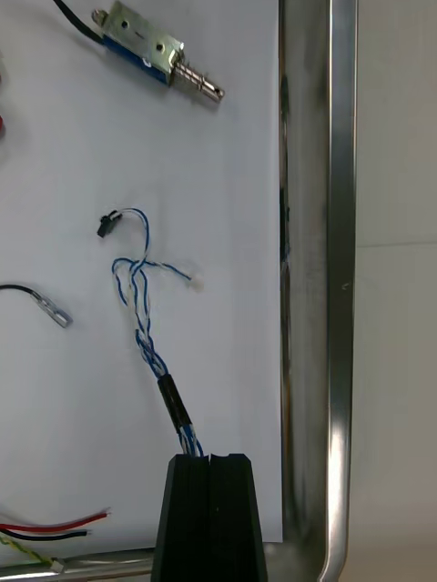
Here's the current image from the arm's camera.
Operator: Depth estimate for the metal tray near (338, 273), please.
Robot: 0.145m
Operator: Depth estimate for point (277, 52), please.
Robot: 0.154m
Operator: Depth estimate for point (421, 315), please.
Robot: 0.187m
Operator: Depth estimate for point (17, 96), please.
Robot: 0.149m
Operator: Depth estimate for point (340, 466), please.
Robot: 0.162m
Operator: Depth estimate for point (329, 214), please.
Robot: 0.141m
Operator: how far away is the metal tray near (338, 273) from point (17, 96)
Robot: 0.152m
